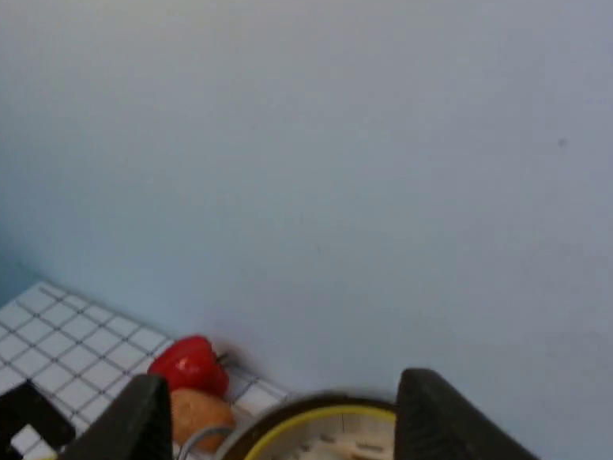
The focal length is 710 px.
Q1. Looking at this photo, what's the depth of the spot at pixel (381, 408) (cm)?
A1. 63.5 cm

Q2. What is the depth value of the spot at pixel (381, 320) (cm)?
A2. 60.9 cm

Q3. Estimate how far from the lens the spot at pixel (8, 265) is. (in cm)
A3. 100.7 cm

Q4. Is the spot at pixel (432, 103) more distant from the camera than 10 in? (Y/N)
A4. Y

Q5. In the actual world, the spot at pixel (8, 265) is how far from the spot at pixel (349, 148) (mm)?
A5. 679 mm

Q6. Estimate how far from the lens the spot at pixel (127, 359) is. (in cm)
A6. 82.4 cm

